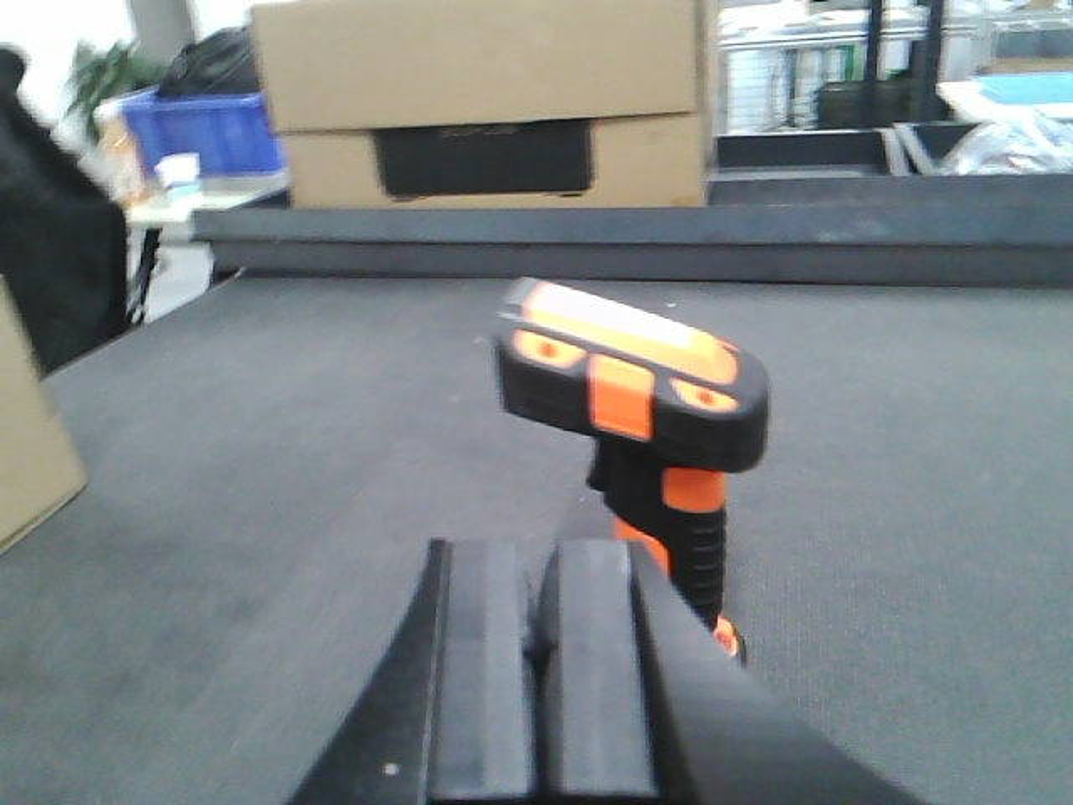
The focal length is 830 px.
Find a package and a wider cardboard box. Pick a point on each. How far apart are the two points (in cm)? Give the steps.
Package: at (42, 473), depth ≈ 54.4 cm
Wider cardboard box: at (408, 101), depth ≈ 88.5 cm
Offset across the image ≈ 40.0 cm
Depth offset = 88.5 - 54.4 = 34.1 cm
Straight-line distance = √(offset across the image² + depth offset²) = √(40.0² + 34.1²) = 52.6 cm
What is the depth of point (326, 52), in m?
0.881
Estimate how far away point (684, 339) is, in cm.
31.8
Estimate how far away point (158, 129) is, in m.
1.729
